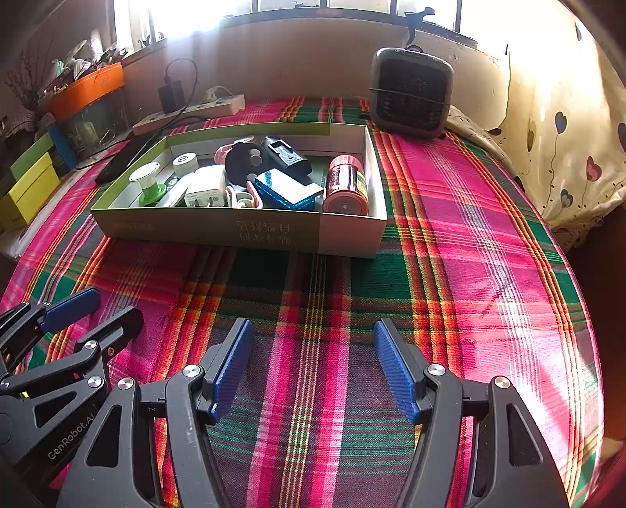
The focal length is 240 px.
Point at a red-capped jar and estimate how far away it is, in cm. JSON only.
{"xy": [346, 186], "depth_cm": 15.1}
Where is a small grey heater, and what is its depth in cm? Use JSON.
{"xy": [411, 92], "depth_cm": 24.8}
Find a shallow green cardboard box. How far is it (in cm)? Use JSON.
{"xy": [235, 231], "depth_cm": 14.5}
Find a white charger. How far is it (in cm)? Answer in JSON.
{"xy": [205, 188], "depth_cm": 17.1}
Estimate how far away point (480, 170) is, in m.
0.252
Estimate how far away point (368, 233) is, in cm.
13.6
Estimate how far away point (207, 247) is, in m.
0.162
